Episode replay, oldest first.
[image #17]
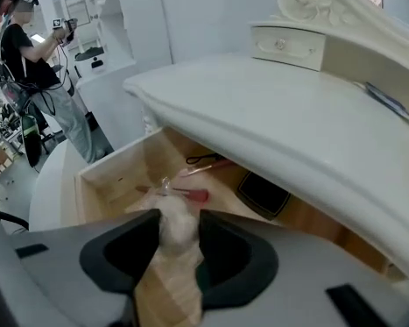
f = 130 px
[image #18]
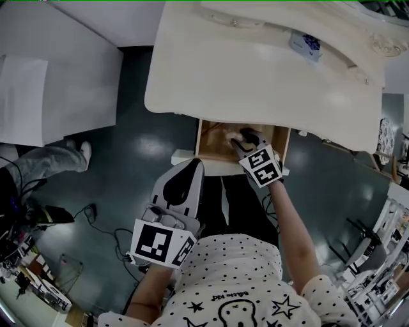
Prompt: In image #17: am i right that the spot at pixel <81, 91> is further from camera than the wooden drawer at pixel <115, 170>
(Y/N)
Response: Y

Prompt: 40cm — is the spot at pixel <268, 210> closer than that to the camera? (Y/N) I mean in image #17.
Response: Y

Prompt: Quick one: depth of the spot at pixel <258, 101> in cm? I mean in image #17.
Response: approximately 11.0cm

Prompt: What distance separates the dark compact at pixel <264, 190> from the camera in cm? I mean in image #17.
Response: approximately 18.6cm

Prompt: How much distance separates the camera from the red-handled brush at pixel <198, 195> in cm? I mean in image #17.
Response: approximately 20.4cm

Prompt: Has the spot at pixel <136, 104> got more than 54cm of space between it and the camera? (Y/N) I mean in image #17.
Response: Y

